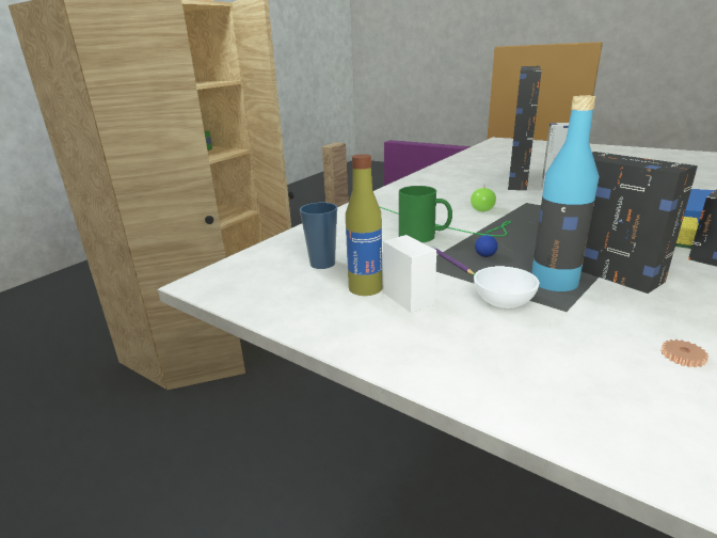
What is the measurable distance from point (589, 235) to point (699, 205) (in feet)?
1.29

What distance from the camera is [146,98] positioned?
4.097 ft

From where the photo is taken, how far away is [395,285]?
0.76 metres

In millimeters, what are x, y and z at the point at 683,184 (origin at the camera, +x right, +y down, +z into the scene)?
(478, -125, 710)

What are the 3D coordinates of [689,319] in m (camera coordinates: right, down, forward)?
(0.483, 0.074, 0.704)

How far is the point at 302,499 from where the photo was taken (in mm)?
1223

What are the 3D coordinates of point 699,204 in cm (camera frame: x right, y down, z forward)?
(72.8, -13.8, 103.3)

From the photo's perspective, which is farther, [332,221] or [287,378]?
[287,378]

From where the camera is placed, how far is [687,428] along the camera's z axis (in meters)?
0.51

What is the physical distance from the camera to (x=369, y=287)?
2.603 ft

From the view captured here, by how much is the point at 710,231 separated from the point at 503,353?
50.0 cm

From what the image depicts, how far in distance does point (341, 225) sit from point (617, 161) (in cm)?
57.8

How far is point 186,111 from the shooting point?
4.240 feet

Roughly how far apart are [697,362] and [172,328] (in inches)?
55.38

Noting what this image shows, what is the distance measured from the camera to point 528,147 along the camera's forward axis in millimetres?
1264

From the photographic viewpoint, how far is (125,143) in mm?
1275

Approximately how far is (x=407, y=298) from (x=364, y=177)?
0.20 meters

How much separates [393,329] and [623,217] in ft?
1.36

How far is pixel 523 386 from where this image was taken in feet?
1.90
